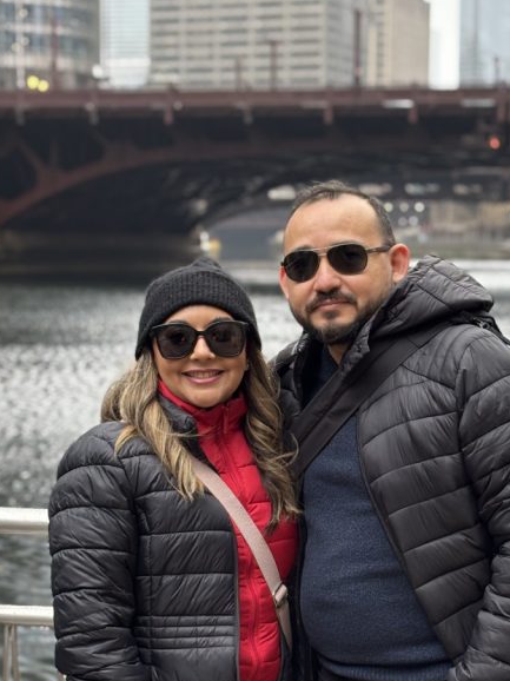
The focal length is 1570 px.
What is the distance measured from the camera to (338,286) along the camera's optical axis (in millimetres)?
3504

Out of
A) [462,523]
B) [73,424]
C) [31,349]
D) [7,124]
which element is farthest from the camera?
[7,124]

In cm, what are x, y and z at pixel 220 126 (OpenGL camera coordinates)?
(-140, 881, -6565)

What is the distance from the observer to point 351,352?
3402mm

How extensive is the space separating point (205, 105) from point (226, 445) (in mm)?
61652

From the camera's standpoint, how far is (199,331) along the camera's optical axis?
137 inches

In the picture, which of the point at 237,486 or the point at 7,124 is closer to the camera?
the point at 237,486

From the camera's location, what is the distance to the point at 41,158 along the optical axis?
7469 cm

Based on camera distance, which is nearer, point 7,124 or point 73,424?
point 73,424

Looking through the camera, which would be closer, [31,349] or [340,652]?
[340,652]

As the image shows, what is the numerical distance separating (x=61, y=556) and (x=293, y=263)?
83 cm

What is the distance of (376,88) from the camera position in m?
62.7

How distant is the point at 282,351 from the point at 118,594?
0.91 metres

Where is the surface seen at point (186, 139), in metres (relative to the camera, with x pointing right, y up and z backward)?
(-2.87, 8.44, -66.92)

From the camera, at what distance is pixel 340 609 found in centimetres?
336

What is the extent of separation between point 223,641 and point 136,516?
33 cm

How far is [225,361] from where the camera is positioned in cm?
349

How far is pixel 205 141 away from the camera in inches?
2634

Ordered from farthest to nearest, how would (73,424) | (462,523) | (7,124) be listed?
(7,124) → (73,424) → (462,523)

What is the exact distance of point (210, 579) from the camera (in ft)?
10.9

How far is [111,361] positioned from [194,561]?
2743 cm

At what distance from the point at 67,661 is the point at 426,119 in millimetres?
60950

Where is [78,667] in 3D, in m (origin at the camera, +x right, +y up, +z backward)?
(-0.37, -0.69, -3.27)
